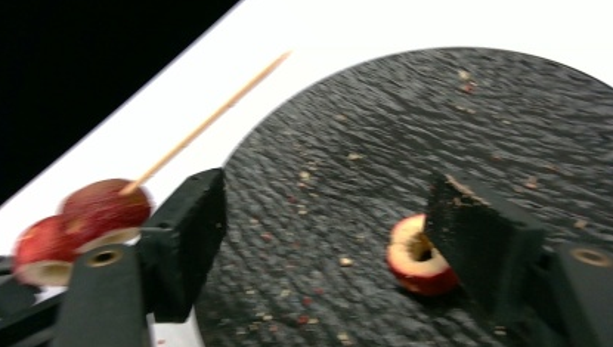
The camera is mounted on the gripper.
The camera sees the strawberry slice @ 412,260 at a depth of twelve centimetres.
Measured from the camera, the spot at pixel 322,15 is thirty-five centimetres away.
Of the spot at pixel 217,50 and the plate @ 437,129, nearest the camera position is the plate @ 437,129.
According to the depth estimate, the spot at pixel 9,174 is sixty-three centimetres from the camera.
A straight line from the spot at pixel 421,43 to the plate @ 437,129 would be eleven centimetres long.
